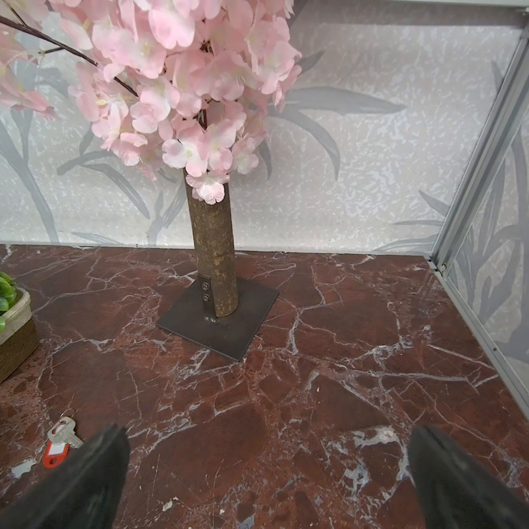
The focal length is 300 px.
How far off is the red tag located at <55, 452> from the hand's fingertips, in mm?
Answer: 340 millimeters
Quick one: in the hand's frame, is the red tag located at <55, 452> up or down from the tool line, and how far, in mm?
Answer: 216 millimeters down
